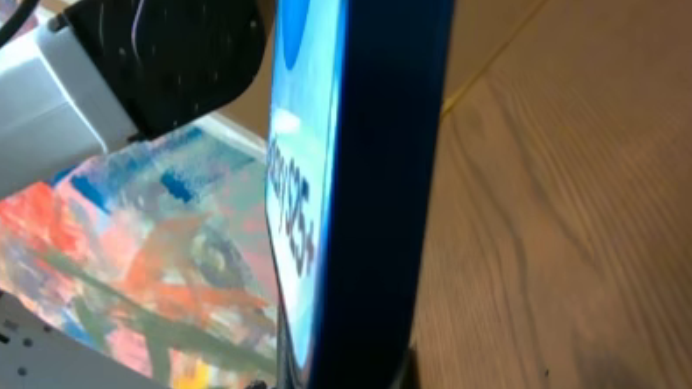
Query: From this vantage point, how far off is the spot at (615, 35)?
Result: 575 millimetres
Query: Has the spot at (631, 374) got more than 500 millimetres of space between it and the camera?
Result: no
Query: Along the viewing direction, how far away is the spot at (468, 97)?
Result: 795 millimetres
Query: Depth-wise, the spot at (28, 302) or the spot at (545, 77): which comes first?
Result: the spot at (545, 77)
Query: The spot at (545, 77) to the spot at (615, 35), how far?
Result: 87 millimetres
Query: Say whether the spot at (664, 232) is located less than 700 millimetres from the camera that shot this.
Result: yes
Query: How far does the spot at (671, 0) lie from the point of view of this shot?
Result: 532 millimetres
